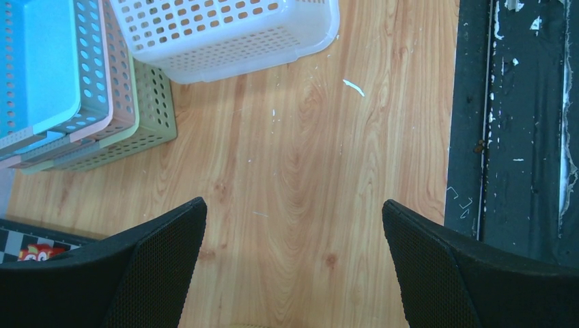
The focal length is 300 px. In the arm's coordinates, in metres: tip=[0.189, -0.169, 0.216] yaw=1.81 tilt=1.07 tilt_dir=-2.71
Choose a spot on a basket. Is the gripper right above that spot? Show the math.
Basket: at (212, 40)
Spot straight below the gripper: (353, 211)
Error right in the image ≈ -0.132 m
Error up in the image ≈ 0.176 m
Image right, in the arm's axes = (cos(yaw), sin(yaw)) = (cos(1.81), sin(1.81)) = (-0.237, 0.972)
Image up, in the arm's axes = (-sin(yaw), cos(yaw)) = (-0.972, -0.237)
Move = error right × image right + error up × image up = -0.132 × (-0.237, 0.972) + 0.176 × (-0.972, -0.237) = (-0.140, -0.170) m
New position = tip + move = (0.189, -0.169) + (-0.140, -0.170) = (0.049, -0.339) m
Distance to move = √((-0.140)² + (-0.170)²) = 0.220 m
Lined up (within 0.02 m)? 0.220 ≥ 0.02, so no
